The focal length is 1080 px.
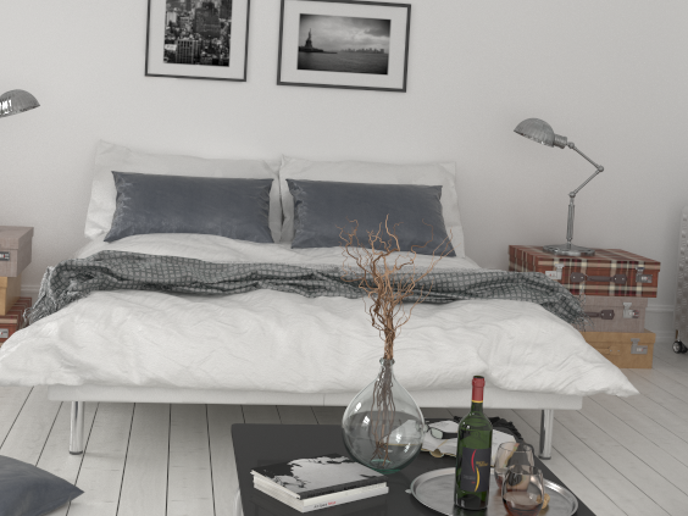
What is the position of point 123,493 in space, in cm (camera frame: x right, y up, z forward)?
(-68, -73, 341)

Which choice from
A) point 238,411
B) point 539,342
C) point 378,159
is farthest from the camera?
point 378,159

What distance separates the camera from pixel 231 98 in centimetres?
583

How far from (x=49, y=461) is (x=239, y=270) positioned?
1041 mm

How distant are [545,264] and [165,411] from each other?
84.4 inches

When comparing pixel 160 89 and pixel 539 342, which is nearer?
pixel 539 342

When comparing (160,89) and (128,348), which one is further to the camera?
(160,89)

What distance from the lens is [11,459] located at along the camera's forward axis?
3281 mm

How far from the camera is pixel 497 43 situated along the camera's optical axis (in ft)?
19.7

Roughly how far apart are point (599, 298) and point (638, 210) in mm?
957

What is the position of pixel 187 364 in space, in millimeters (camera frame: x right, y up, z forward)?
(-517, -348, 3594)

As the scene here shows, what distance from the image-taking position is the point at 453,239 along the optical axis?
5.68 meters

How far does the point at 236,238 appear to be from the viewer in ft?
17.2

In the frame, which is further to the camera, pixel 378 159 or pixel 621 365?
pixel 378 159

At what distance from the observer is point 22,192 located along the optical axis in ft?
18.8

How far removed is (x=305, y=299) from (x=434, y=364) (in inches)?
23.3

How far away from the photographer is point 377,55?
5.90 meters

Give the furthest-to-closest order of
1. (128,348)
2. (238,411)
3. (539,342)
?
1. (238,411)
2. (539,342)
3. (128,348)

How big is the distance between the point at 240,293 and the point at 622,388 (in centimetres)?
141

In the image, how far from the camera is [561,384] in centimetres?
374

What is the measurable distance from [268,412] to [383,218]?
1355 mm

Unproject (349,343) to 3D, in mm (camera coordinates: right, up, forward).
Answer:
(18, -290, 3725)

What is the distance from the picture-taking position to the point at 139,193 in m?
5.26
